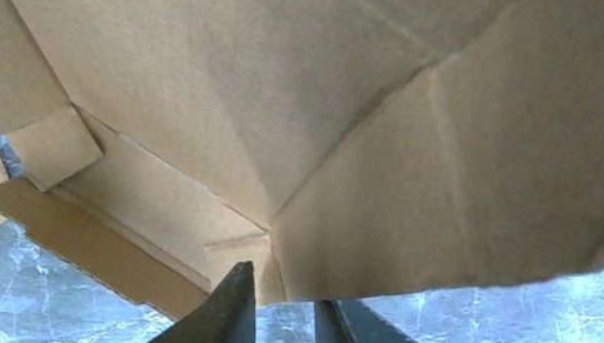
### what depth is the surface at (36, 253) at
169 mm

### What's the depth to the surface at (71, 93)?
150 mm

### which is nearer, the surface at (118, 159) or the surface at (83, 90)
the surface at (83, 90)

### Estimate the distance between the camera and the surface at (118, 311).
170 mm

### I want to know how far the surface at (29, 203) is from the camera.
159 mm

